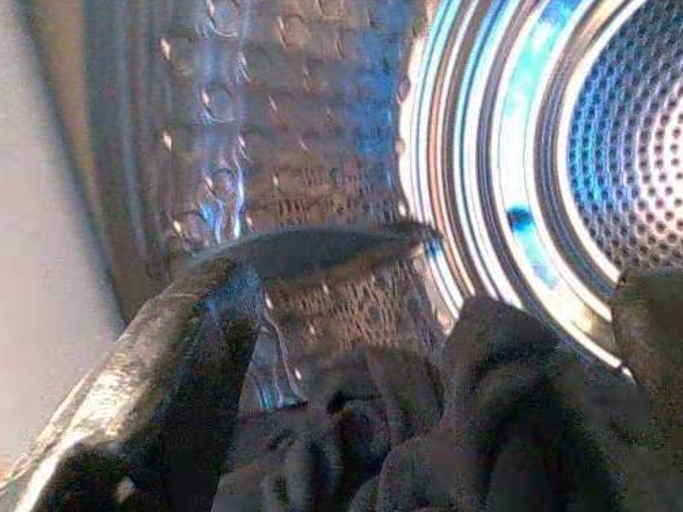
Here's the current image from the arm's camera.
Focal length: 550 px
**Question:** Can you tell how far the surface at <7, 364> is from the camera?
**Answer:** About 0.218 m.

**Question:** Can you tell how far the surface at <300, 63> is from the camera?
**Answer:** About 0.459 m.

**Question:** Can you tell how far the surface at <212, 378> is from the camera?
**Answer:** About 0.073 m.

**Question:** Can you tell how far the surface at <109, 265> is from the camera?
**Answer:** About 0.283 m.

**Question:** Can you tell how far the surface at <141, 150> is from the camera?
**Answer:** About 0.327 m.

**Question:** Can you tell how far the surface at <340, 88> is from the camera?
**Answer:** About 0.513 m.

